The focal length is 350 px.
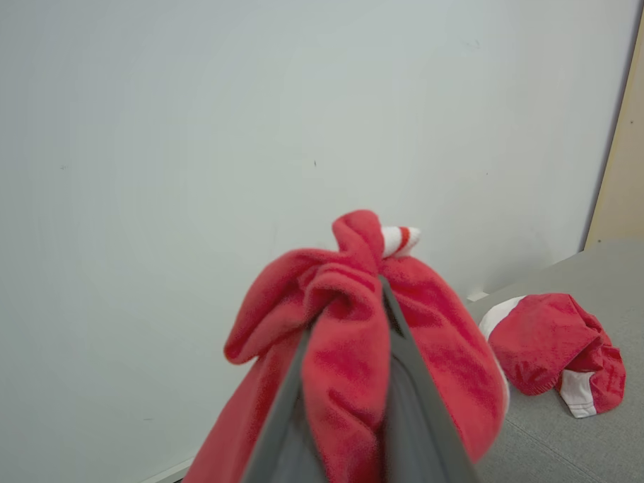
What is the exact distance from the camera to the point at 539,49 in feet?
2.971

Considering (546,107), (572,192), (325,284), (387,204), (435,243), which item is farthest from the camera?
(572,192)

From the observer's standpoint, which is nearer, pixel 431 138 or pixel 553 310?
pixel 553 310

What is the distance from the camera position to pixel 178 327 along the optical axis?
1.893ft

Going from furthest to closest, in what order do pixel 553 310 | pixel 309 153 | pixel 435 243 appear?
pixel 435 243
pixel 309 153
pixel 553 310

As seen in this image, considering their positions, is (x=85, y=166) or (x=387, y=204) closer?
(x=85, y=166)

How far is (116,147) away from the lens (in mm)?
471

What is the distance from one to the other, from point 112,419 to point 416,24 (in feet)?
2.913

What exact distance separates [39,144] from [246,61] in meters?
0.290

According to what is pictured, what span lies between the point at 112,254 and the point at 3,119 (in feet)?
0.640

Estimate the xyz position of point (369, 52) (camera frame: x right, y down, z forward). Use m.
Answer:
(0.087, -0.343, 0.633)

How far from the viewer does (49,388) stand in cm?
49.4

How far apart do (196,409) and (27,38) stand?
0.590m

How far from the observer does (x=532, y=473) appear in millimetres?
364

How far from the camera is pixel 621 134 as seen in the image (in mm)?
1154

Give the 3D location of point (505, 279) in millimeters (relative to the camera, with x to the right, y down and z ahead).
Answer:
(641, 132, 1147)

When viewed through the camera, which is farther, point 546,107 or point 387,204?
point 546,107

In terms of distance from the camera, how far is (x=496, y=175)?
95.4cm

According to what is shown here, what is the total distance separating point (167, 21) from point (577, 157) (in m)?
1.357

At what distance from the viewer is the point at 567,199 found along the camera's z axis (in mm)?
1251

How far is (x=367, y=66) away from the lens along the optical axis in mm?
640

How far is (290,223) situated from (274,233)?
0.034 meters

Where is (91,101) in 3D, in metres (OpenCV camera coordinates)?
(-0.283, -0.173, 0.445)
